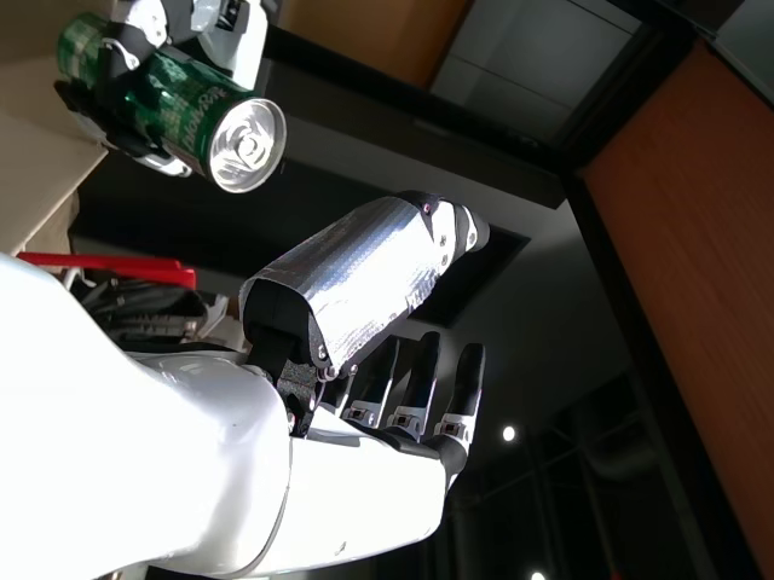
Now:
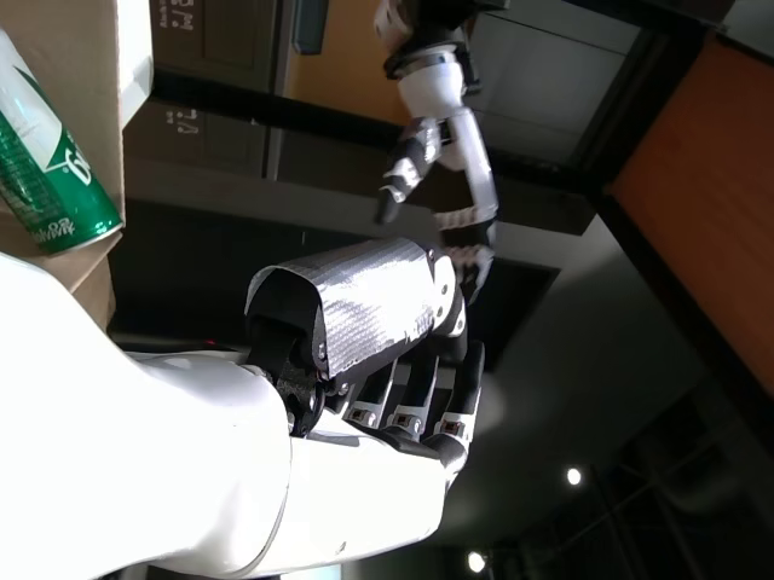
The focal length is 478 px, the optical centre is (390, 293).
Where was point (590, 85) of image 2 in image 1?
[592, 59]
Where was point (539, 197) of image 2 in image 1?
[523, 165]
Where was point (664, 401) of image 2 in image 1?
[604, 377]
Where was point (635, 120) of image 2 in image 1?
[618, 110]
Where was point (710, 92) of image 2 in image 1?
[688, 97]
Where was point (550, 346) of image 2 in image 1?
[508, 311]
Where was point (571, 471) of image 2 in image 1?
[507, 429]
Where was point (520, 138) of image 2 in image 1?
[514, 102]
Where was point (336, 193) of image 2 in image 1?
[322, 129]
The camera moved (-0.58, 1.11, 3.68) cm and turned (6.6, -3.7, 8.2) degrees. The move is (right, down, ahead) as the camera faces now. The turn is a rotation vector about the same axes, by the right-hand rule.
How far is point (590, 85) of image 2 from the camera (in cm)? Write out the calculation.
Same point in image 1: (592, 59)
Lens distortion: small
Without the rotation = (592, 59) rotated by (-6.6, 3.7, -8.2) degrees = (587, 91)
Parallax in y = 91 - 85 = 6 px, too small to triangulate
Estimated depth ≈ 218.4 cm
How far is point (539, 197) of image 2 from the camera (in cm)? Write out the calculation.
Same point in image 1: (523, 165)
Lens distortion: small
Without the rotation = (523, 165) rotated by (-6.6, 3.7, -8.2) degrees = (537, 201)
Parallax in y = 201 - 197 = 4 px, too small to triangulate
Estimated depth ≈ 256.4 cm
